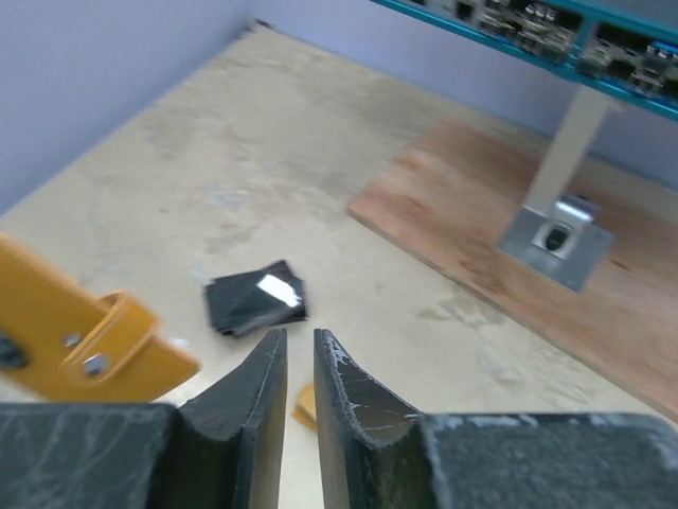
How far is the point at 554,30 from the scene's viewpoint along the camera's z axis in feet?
0.91

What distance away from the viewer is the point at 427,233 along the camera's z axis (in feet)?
1.83

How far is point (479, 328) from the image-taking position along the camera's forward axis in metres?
0.50

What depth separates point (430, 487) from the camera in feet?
0.11

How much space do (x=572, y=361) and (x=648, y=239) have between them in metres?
0.19

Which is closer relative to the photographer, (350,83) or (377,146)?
(377,146)

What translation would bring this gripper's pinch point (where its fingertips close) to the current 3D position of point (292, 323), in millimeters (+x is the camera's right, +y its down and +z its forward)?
(-39, 48, 357)

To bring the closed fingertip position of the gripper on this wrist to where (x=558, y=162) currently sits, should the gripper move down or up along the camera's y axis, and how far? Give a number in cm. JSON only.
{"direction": "up", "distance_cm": 11.6}

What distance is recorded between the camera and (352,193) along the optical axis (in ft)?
1.99

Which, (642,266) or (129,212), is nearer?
(642,266)

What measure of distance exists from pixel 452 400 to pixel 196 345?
273 mm

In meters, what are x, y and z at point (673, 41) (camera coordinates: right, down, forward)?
(0.171, -0.109, 0.248)

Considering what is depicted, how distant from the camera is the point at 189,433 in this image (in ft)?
0.13

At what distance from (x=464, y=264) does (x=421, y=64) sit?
1.150ft

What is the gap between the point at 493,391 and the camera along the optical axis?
1.524ft

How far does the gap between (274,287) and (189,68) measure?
0.52 meters

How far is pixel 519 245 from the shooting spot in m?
0.54

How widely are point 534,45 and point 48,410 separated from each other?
0.32 metres

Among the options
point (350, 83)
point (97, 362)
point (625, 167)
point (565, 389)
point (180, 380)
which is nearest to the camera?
point (97, 362)

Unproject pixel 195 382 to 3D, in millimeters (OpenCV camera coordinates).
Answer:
(-150, 133, 467)

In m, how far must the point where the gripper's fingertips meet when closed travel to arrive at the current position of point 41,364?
0.13

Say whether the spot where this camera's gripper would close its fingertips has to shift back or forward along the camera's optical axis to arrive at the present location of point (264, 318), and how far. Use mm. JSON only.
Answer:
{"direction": "forward", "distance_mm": 332}

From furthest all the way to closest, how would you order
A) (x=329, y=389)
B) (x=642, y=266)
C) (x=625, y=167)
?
(x=625, y=167), (x=642, y=266), (x=329, y=389)

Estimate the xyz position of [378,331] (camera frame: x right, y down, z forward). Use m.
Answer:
(0.042, 0.083, 0.500)

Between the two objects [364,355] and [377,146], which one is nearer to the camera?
[364,355]

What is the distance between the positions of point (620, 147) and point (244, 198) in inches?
19.75

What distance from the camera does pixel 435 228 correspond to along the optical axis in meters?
0.56
